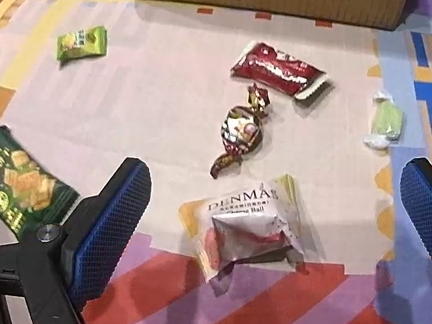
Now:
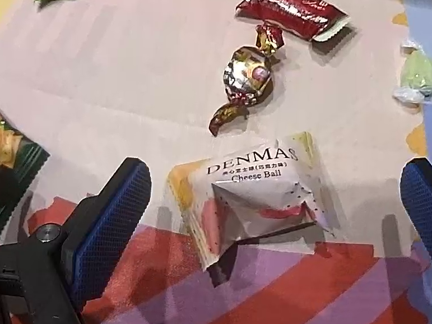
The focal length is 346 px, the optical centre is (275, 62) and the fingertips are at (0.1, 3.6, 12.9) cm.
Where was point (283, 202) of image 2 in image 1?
[266, 230]
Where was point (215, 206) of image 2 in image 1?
[214, 233]
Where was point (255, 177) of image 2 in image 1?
[244, 212]
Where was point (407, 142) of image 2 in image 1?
[375, 181]
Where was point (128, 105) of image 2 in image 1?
[143, 154]
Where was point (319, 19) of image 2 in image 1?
[299, 80]
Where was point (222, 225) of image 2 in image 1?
[220, 248]
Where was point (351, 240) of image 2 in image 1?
[325, 261]
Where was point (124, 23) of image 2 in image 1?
[136, 83]
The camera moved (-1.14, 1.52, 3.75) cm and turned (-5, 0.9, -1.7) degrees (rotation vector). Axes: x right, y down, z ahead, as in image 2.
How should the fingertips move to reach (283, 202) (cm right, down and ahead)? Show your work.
Match in image 1: (266, 230)
Lens distortion: too large to triangulate
Estimated depth ≈ 11.4 cm
Right of the camera ≈ 0.3 cm
Down from the camera ≈ 4.9 cm
Offset = (right, down, depth) - fingertips = (0.3, 4.9, 11.4) - (0.1, 3.6, 12.9) = (0.2, 1.3, -1.5) cm
Is that point where the fingertips would close? yes
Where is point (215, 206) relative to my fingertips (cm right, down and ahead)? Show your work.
Match in image 1: (214, 233)
Lens distortion: too large to triangulate
Estimated depth ≈ 11.0 cm
Right of the camera ≈ -2.1 cm
Down from the camera ≈ 4.9 cm
Offset = (right, down, depth) - fingertips = (-2.1, 4.9, 11.0) - (0.1, 3.6, 12.9) = (-2.2, 1.3, -1.9) cm
Is that point where the fingertips would close? maybe
